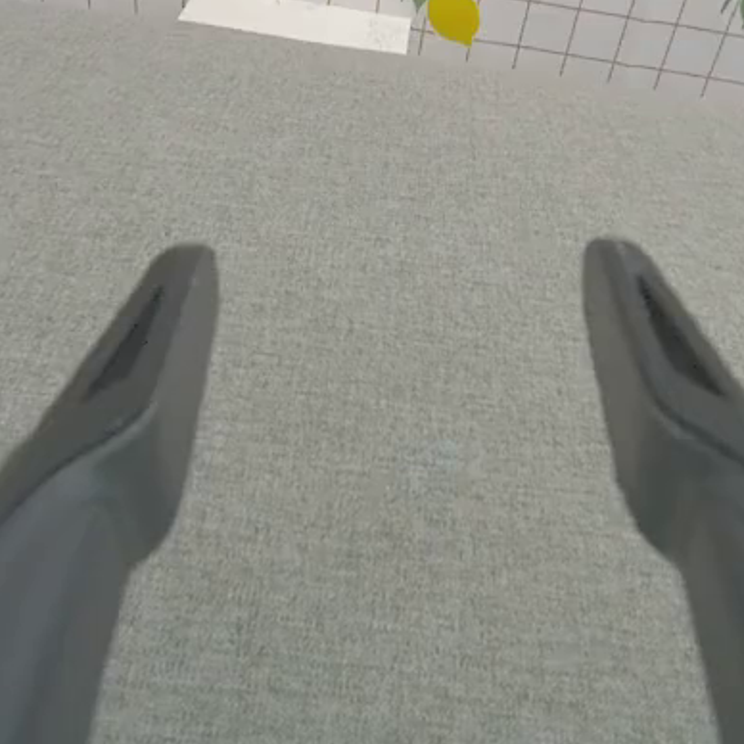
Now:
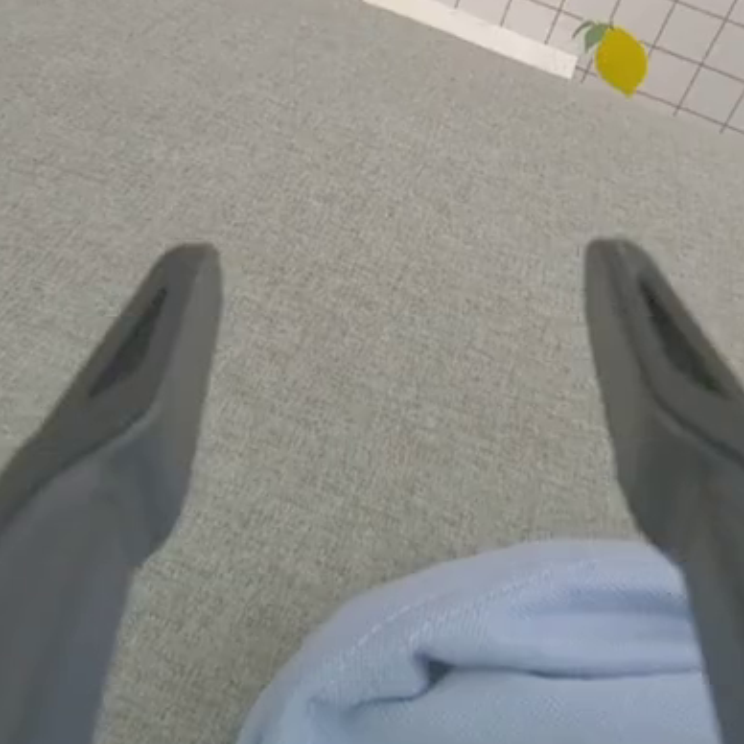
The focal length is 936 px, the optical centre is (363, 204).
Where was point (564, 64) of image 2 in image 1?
[397, 29]
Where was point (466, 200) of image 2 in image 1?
[258, 202]
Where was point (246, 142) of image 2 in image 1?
[15, 195]
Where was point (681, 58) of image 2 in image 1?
out of view
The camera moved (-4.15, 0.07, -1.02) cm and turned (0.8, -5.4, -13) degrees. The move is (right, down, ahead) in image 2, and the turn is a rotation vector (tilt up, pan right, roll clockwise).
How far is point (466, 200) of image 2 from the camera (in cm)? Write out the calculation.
Match in image 1: (258, 202)
Lens distortion: small
Without the rotation = (258, 202) rotated by (-0.8, 5.4, 13) degrees = (348, 201)
Parallax in x = 348 - 466 = -118 px
Pixels from centre = 348 - 363 = -15 px
Depth = (focal length × move right - pixels from centre × move ahead) / parallax = (936 × (-4.15) - (-15) × (-1.02)) / (-118) = (-3884.4 - 15.3) / (-118) = -3899.7 / (-118) = 33.0 cm
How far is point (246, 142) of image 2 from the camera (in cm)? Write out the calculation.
Match in image 1: (15, 195)
Lens distortion: small
Without the rotation = (15, 195) rotated by (-0.8, 5.4, 13) degrees = (121, 142)
Parallax in x = 121 - 246 = -125 px
Pixels from centre = 121 - 363 = -242 px
Depth = (focal length × move right - pixels from centre × move ahead) / parallax = (936 × (-4.15) - (-242) × (-1.02)) / (-125) = (-3884.4 - 246.84) / (-125) = -4131.24 / (-125) = 33.0 cm
